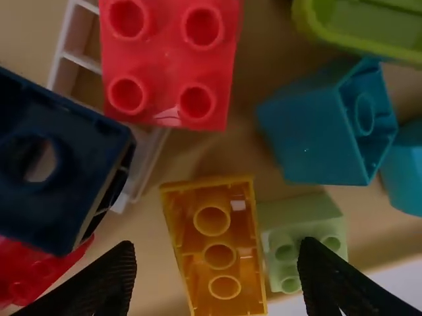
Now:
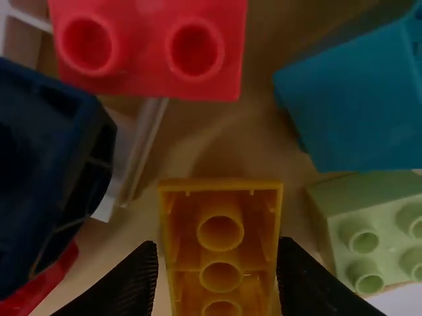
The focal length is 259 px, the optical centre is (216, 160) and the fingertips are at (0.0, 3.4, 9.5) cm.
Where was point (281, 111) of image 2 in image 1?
[261, 134]
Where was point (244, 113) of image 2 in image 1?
[233, 133]
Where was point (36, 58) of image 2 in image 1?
[73, 83]
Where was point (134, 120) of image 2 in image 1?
[148, 134]
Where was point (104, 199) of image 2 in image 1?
[120, 196]
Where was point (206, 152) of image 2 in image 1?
[201, 161]
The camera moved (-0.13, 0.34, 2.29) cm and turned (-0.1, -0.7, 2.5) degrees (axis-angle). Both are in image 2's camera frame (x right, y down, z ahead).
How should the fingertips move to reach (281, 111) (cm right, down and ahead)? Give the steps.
In image 1: (261, 134)
Lens distortion: small
Corrected for the turn = (261, 134) rotated by (0.1, 0.7, -2.5) degrees = (263, 131)
Disparity in y = 131 − 111 = 20 px
Pixels from centre = 131 − 160 = -29 px
Depth = (focal length × move down − pixels from centre × move ahead) / disparity = (259 × 0.34 − (-29) × 2.29) / 20 = (88.06 − (-66.41)) / 20 = 154.47 / 20 = 7.7 cm
Right of the camera = (x − centre x) × depth / focal length = (281 − 216) × 7.7 / 259 = 1.9 cm
Down from the camera = (y − centre y) × depth / focal length = (111 − 160) × 7.7 / 259 = -1.5 cm
Offset = (right, down, depth) − fingertips = (1.9, -1.5, 7.7) − (0.0, 3.4, 9.5) = (1.9, -4.9, -1.8) cm
Between the fingers? no
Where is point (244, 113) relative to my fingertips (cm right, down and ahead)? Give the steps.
In image 1: (233, 133)
Lens distortion: small
Corrected for the turn = (233, 133) rotated by (0.1, 0.7, -2.5) degrees = (235, 132)
Disparity in y = 132 − 113 = 19 px
Pixels from centre = 132 − 160 = -28 px
Depth = (focal length × move down − pixels from centre × move ahead) / disparity = (259 × 0.34 − (-28) × 2.29) / 19 = (88.06 − (-64.12)) / 19 = 152.18 / 19 = 8.0 cm
Right of the camera = (x − centre x) × depth / focal length = (244 − 216) × 8.0 / 259 = 0.9 cm
Down from the camera = (y − centre y) × depth / focal length = (113 − 160) × 8.0 / 259 = -1.5 cm
Offset = (right, down, depth) − fingertips = (0.9, -1.5, 8.0) − (0.0, 3.4, 9.5) = (0.9, -4.9, -1.5) cm
Between the fingers? no
